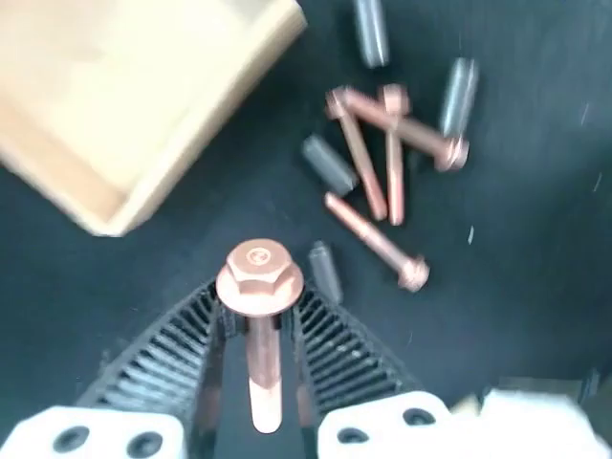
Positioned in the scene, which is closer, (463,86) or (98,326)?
(463,86)

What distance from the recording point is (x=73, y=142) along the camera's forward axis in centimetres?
26.9

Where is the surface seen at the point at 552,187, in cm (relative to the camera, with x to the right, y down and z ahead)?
(13.7, -2.3, 24.1)

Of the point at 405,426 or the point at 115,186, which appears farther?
the point at 115,186

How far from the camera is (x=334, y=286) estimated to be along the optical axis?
0.271 metres

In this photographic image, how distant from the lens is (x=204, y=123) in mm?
213

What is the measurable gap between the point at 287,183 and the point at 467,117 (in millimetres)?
107

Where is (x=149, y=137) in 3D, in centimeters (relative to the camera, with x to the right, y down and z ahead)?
(-9.5, -5.5, 26.3)

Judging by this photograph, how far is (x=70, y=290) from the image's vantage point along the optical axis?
305mm

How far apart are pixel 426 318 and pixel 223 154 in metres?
0.162

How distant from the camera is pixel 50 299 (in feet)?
1.016

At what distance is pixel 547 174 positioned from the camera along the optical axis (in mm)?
239

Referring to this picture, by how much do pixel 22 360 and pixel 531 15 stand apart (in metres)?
0.403

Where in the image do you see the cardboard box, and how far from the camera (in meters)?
(125, 106), 0.260 meters

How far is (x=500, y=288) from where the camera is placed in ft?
0.855

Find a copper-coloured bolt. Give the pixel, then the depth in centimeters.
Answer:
[259, 273], 11.2 centimeters

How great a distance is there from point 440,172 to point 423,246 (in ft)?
0.148

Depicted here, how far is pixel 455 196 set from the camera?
0.249m
